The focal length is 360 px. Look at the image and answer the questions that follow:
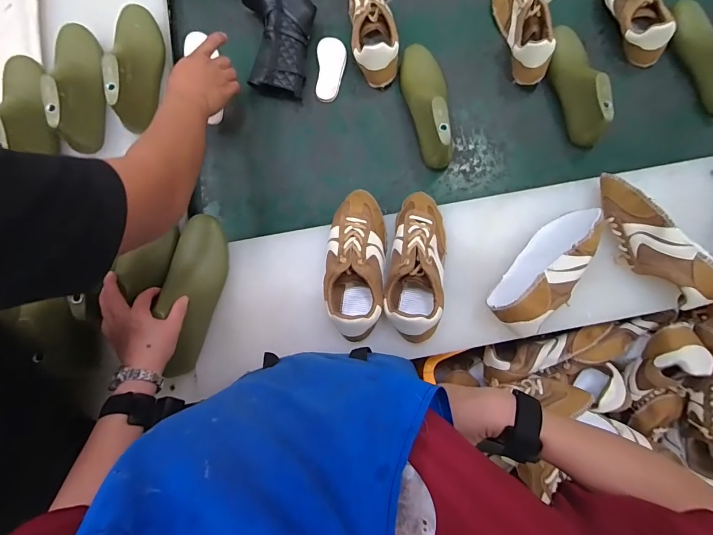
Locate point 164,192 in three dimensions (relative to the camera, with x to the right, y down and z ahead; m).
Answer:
(-0.209, -0.082, 0.397)

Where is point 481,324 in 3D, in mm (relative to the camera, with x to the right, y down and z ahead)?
(196, 89, 570)

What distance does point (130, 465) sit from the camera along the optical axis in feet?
0.696

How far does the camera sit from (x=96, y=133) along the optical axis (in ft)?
2.109

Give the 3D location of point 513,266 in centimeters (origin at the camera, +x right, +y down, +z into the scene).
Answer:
(24.4, -0.1, 56.5)

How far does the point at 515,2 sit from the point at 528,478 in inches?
34.50

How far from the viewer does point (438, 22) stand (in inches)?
30.06

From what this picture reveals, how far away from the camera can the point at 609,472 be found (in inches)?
12.57

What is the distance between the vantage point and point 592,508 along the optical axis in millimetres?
264

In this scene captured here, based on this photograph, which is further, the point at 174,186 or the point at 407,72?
the point at 407,72

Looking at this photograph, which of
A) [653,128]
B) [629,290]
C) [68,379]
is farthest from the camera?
[653,128]

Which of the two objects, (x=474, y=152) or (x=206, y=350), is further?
(x=474, y=152)

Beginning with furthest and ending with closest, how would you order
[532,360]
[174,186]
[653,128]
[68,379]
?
[653,128], [532,360], [68,379], [174,186]

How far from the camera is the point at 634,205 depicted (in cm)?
55.6

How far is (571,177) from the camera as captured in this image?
0.667 meters

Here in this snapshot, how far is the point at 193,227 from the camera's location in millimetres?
587

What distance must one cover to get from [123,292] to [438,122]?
552mm

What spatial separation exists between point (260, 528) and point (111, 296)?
1.375 feet

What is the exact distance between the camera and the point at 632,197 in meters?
0.556

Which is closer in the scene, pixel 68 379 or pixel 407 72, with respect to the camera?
pixel 68 379

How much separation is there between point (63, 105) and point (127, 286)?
336mm

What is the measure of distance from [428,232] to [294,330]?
257 millimetres

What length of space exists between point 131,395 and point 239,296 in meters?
0.200
